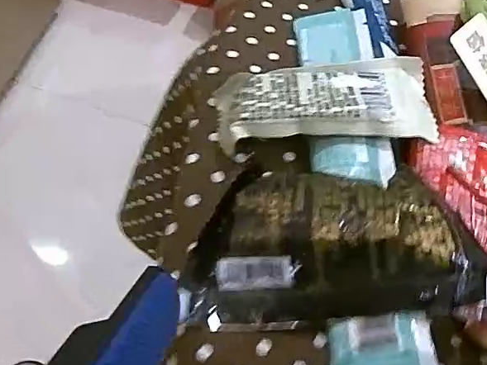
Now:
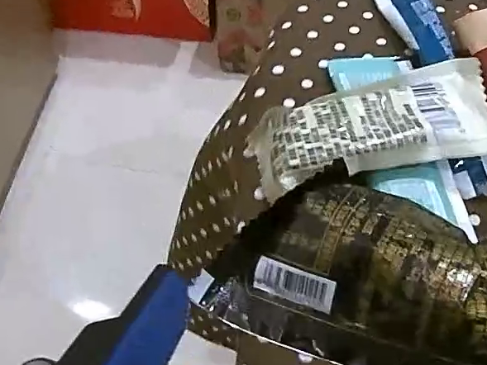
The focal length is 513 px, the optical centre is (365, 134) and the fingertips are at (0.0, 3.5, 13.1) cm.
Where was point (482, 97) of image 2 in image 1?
[418, 87]
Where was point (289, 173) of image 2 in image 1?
[239, 123]
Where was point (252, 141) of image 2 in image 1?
[216, 97]
